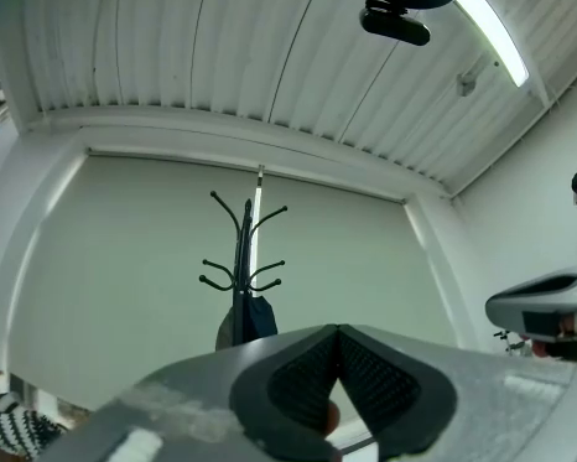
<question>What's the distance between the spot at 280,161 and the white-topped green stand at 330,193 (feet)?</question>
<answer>no white-topped green stand in view</answer>
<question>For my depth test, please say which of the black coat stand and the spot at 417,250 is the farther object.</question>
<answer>spot at 417,250</answer>
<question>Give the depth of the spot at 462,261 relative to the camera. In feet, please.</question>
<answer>4.6</answer>
